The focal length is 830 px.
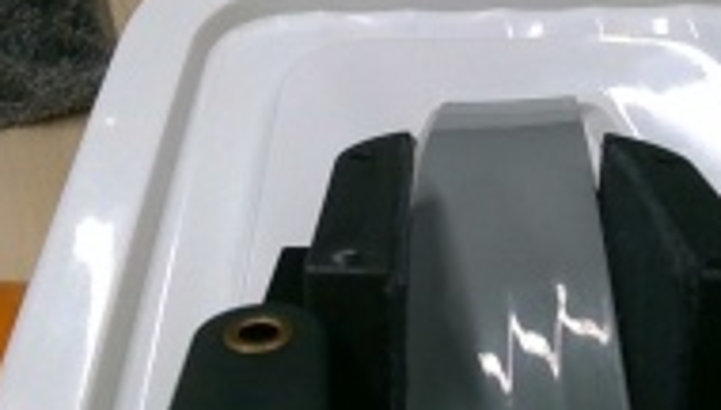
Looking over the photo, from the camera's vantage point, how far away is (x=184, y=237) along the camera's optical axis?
156mm

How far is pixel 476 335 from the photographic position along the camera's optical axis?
0.275 ft

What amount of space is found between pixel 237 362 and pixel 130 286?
0.247 ft

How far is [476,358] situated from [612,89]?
0.111 meters

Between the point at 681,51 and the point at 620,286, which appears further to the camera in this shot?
the point at 681,51

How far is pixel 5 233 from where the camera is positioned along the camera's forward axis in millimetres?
396

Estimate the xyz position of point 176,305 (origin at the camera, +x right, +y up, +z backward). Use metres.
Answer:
(-0.030, -0.016, -0.142)

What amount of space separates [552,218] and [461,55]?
0.097 m

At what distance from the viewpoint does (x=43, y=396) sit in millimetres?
114

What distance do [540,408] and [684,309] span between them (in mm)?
18

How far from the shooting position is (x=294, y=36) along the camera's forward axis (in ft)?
0.610

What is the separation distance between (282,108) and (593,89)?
68 mm

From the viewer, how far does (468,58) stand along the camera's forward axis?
0.181 m

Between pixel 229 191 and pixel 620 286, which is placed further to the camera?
pixel 229 191

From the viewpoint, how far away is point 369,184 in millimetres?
88

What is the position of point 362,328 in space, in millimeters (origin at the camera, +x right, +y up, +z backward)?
(0, -11, -73)

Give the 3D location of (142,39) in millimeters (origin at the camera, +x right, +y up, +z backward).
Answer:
(-46, 36, -179)

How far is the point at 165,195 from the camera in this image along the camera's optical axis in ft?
0.525

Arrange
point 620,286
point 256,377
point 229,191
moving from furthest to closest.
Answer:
point 229,191 → point 620,286 → point 256,377

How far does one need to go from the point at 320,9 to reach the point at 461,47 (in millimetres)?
33

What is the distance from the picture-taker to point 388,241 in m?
0.077

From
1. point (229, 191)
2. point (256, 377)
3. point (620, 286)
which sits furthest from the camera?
point (229, 191)
